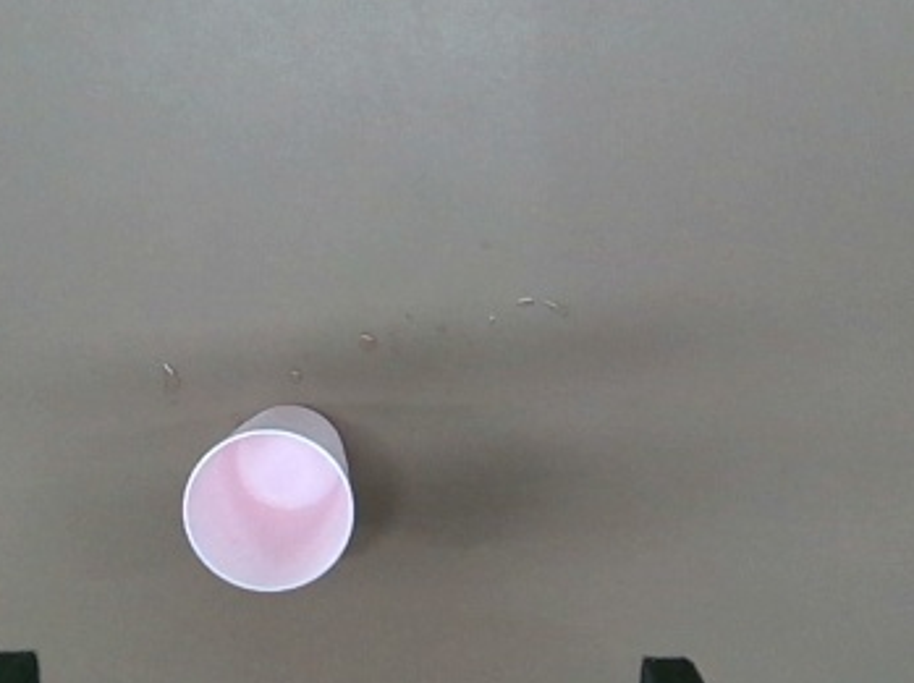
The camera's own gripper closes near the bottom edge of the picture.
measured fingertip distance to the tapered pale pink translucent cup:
14.7 inches
